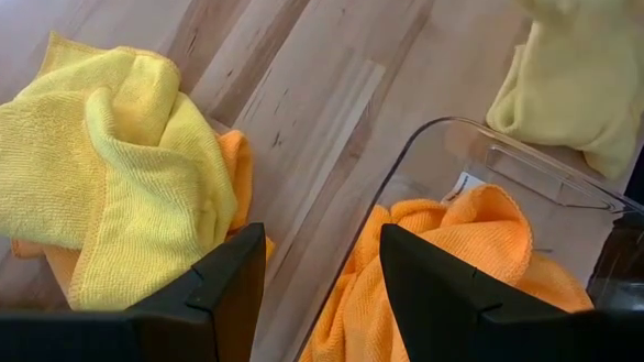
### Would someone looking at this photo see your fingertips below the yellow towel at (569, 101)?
Yes

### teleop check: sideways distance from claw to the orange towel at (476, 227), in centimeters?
Right 10.1 centimeters

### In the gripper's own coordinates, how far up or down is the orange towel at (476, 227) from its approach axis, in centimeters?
Down 4.6 centimeters

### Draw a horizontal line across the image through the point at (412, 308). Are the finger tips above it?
Yes

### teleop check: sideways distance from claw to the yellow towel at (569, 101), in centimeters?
Right 20.4 centimeters

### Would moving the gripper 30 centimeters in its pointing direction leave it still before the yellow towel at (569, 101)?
No

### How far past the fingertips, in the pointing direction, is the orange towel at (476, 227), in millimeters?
About 99 millimeters

